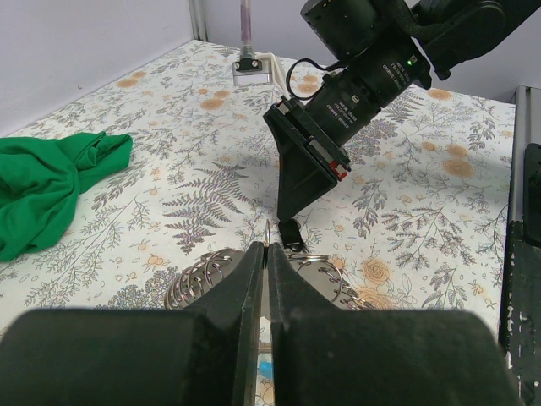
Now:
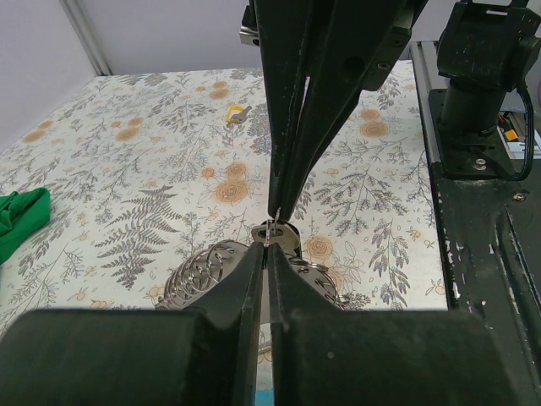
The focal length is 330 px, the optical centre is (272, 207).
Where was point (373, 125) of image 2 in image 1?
[457, 163]
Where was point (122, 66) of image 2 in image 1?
[219, 36]
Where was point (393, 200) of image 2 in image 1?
[462, 246]
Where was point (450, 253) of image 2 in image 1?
[510, 320]
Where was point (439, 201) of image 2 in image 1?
[511, 263]
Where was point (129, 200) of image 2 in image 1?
[202, 169]
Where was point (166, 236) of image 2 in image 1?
[229, 214]
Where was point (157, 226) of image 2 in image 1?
[223, 202]
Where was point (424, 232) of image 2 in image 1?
[488, 290]
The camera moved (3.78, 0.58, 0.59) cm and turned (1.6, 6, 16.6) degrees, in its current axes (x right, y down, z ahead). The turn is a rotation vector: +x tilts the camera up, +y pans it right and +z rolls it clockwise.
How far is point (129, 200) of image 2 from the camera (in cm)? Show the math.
Match in image 1: (202, 169)
Lens distortion: small
With the camera's turn undone = (202, 169) rotated by (-1.6, -6, -16.6) degrees = (159, 204)
Parallax in x = 159 - 129 = 30 px
Pixels from centre = 159 - 272 = -113 px
Depth = (focal length × move right - pixels from centre × move ahead) / parallax = (330 × 3.78 - (-113) × 0.59) / 30 = (1247.4 - (-66.67)) / 30 = 1314.07 / 30 = 43.8 cm
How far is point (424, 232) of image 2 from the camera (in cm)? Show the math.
Match in image 1: (488, 290)
Lens distortion: small
With the camera's turn undone = (488, 290) rotated by (-1.6, -6, -16.6) degrees = (458, 237)
Parallax in x = 458 - 424 = 34 px
Pixels from centre = 458 - 272 = 186 px
Depth = (focal length × move right - pixels from centre × move ahead) / parallax = (330 × 3.78 - 186 × 0.59) / 34 = (1247.4 - 109.74) / 34 = 1137.66 / 34 = 33.5 cm
